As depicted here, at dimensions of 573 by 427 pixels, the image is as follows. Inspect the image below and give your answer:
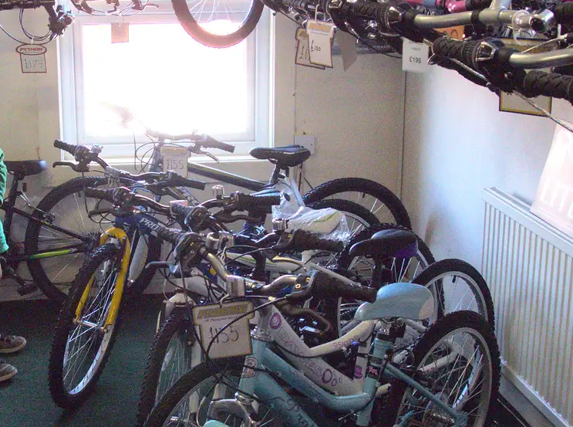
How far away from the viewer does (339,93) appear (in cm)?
410

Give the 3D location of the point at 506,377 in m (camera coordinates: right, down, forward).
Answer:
(0.77, 0.59, 3.03)

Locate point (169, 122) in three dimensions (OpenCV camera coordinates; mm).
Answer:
(-612, -474, 4200)

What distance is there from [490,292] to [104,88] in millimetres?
2187

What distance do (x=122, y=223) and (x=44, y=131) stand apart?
142cm

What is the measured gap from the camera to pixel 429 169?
12.7 ft

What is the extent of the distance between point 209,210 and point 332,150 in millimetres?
1821

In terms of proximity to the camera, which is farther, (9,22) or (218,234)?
(9,22)

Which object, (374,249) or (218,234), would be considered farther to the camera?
(374,249)

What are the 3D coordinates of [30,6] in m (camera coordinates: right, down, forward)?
(-1.12, -0.90, 3.45)

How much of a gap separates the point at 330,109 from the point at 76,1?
1353 millimetres

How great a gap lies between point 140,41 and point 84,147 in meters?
1.11

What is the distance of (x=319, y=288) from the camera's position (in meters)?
1.91

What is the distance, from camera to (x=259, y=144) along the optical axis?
4259mm

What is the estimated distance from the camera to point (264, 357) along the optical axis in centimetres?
197

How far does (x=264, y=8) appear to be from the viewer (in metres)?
4.02

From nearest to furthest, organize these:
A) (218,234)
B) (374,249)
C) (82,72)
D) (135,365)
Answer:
1. (218,234)
2. (374,249)
3. (135,365)
4. (82,72)

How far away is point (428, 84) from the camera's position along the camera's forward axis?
12.6 feet

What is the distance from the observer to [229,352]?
5.89 feet

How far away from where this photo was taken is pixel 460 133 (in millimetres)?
3483

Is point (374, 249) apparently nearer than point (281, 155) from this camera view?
Yes

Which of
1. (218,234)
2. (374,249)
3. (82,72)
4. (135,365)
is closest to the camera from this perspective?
(218,234)

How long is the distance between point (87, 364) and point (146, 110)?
1.60 meters
